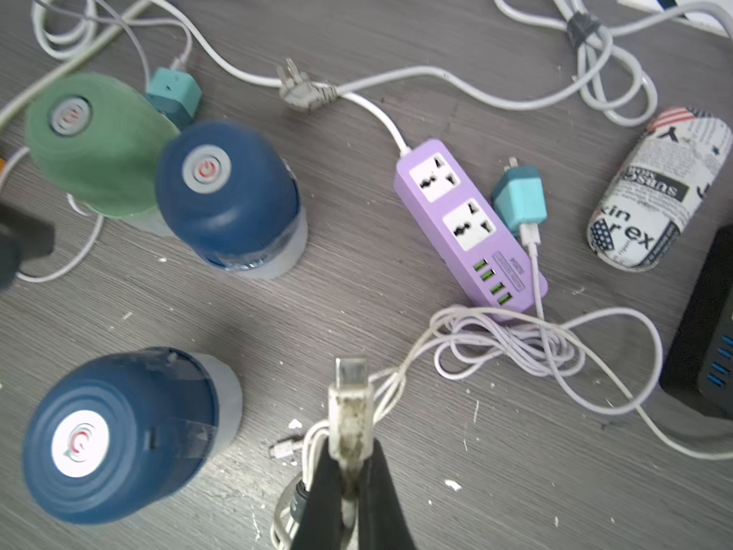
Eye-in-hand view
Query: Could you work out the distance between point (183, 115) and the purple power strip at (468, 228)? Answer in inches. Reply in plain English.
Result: From point (183, 115) to the purple power strip at (468, 228) it is 12 in.
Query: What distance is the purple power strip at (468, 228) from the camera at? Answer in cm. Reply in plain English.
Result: The purple power strip at (468, 228) is at a depth of 26 cm.
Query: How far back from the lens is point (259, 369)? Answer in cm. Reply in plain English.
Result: The depth of point (259, 369) is 27 cm.
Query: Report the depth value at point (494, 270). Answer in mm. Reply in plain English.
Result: The camera is separated from point (494, 270) by 251 mm.
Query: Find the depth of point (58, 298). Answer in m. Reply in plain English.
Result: The distance from the camera to point (58, 298) is 0.29 m.
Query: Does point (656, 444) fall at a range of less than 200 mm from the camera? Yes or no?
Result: No.
